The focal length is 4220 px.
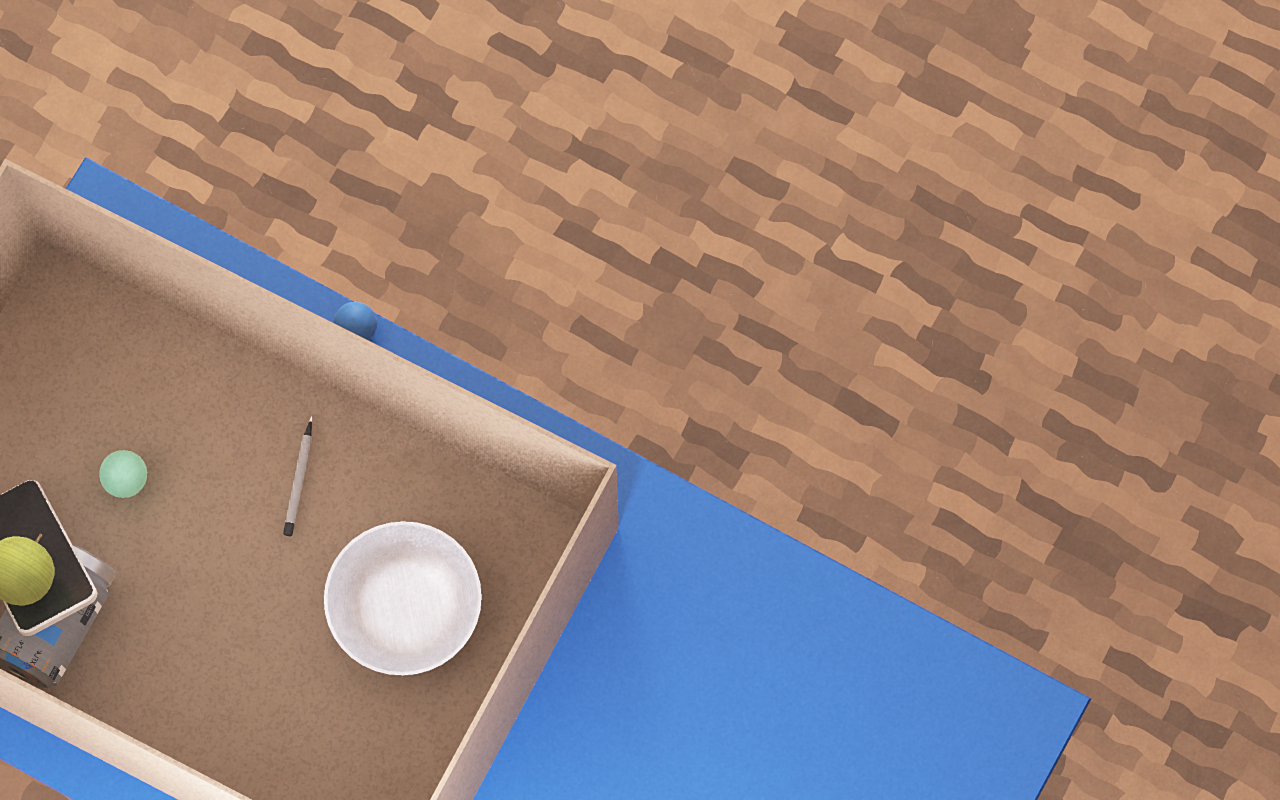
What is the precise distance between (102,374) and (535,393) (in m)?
0.964

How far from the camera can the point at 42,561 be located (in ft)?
11.990

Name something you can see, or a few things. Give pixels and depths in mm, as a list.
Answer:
- pen [298,480]: 3807 mm
- ball [357,319]: 3818 mm

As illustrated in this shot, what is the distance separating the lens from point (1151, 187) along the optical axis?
4.795 meters

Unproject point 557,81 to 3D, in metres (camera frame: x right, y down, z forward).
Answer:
(-0.095, -0.365, 4.833)

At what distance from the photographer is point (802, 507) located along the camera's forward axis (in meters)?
4.695

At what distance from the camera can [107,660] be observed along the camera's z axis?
3771 mm

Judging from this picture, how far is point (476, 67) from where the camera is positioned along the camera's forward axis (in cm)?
483.8

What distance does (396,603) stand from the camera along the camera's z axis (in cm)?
378.0

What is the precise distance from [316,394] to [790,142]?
1118 millimetres

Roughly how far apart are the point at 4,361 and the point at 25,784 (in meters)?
0.897

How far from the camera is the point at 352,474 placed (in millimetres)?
3817

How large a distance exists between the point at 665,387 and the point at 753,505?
0.551 feet

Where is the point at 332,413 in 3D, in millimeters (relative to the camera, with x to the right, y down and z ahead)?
(-279, 12, 3832)

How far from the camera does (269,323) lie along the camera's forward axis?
12.231 ft

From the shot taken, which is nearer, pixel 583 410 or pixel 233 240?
pixel 233 240

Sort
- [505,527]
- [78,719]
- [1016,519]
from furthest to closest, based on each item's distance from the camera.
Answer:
[1016,519] → [505,527] → [78,719]
